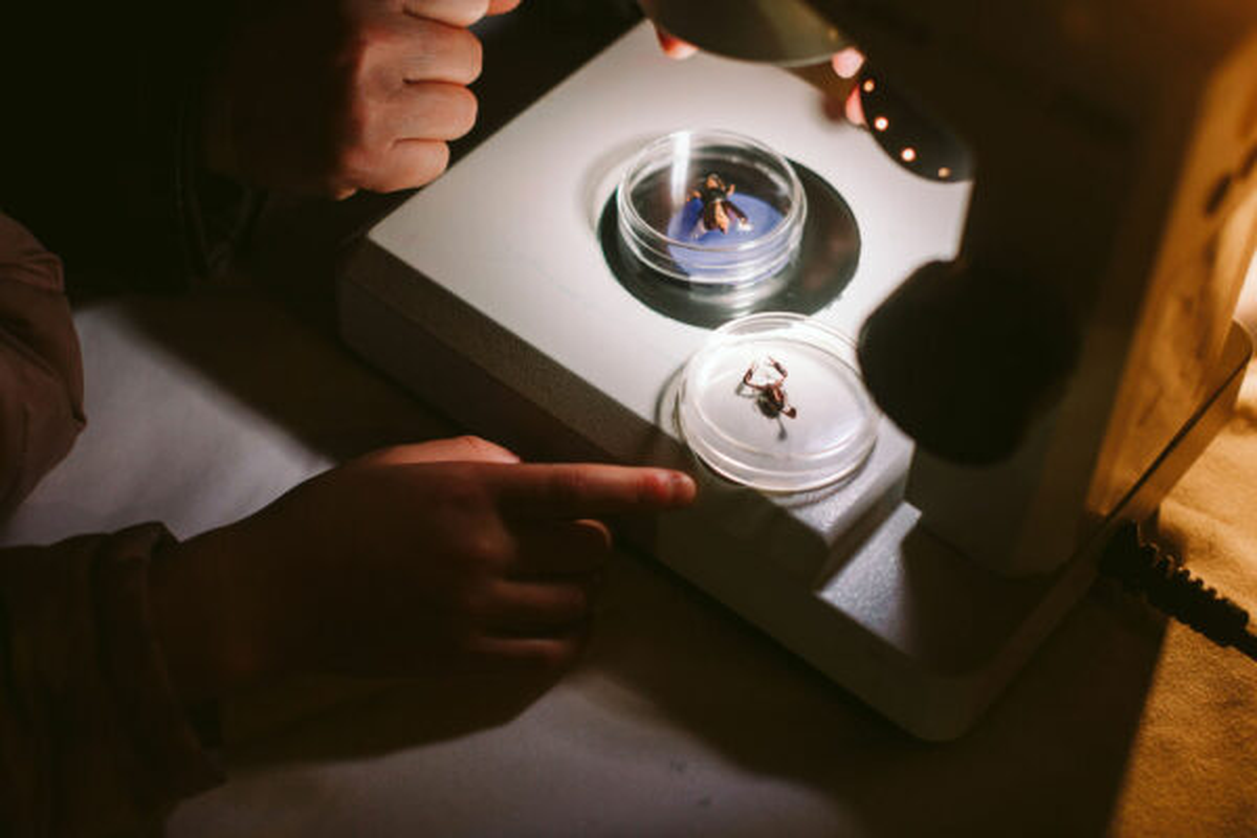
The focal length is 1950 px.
How long would a straight line from the clear plastic petri dish at x=778, y=405 to the white microscope base at x=616, y=365 be (millimetres)? Leave out the unit.

49

Tell me the distance between the camera and the spot at x=120, y=392. Report lengths in millimetres. Leave out the unit.

625

Give me the difference in range between the clear plastic petri dish at x=778, y=405 and the spot at x=987, y=422, the first being farther. Report lengths in millimetres. Leave out the unit.

110

